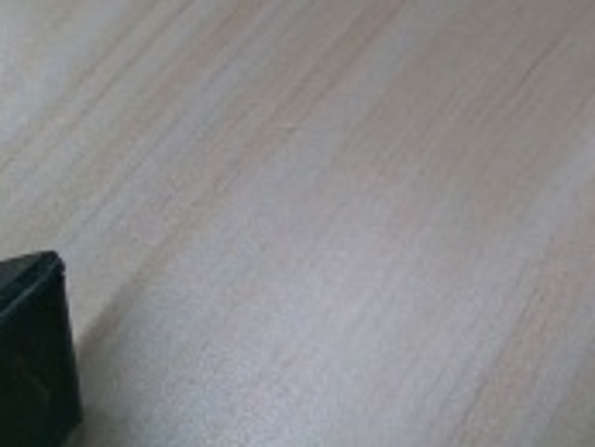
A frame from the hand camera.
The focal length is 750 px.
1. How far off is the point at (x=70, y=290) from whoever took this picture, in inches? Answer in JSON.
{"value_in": 4.9}
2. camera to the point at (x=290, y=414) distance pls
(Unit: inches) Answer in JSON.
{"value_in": 4.4}
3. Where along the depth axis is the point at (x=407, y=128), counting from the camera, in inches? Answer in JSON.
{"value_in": 5.3}
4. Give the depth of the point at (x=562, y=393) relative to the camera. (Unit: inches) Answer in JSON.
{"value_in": 4.3}
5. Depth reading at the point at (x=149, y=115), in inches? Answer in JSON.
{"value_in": 5.7}
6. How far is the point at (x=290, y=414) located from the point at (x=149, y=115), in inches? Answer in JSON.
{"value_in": 2.6}
